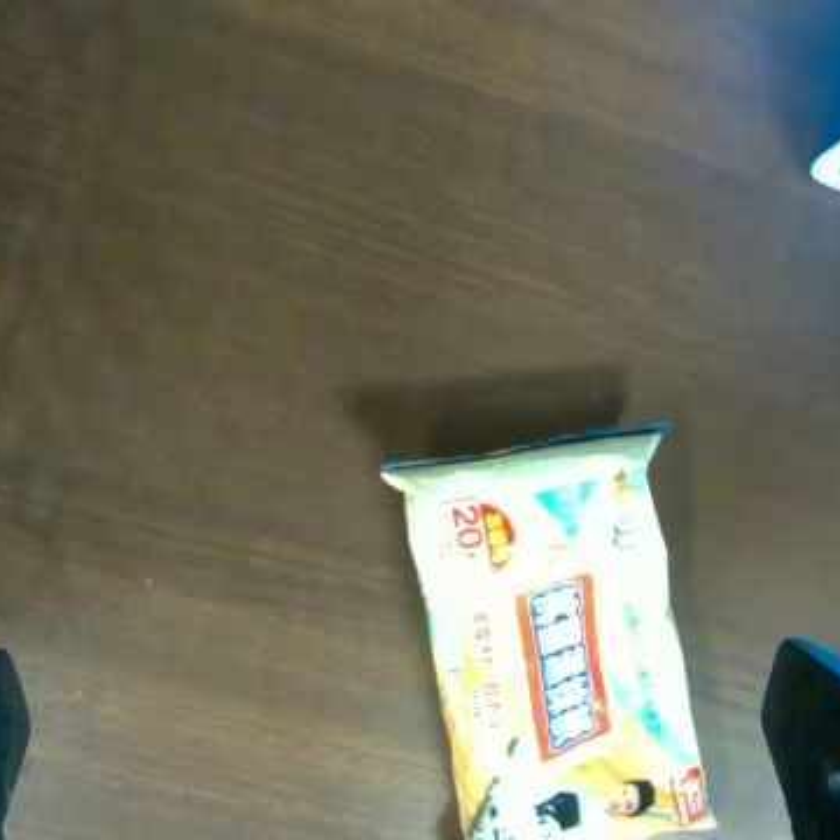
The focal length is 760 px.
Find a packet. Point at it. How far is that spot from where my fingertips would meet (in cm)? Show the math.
Where the fingertips would meet: pixel (393, 690), depth ≈ 9.5 cm
Packet: pixel (535, 537), depth ≈ 34.8 cm
Forward = object depth - fingertip depth = 34.8 - 9.5 = 25.3 cm
Right of the fingertips ≈ 6.3 cm
Down from the fingertips ≈ 1.9 cm
Straight-line distance = √(forward² + right² + down²) = √(25.3² + 6.3² + 1.9²) = 26.1 cm
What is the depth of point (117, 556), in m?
0.370
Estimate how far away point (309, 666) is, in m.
0.379
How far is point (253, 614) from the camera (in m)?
0.376
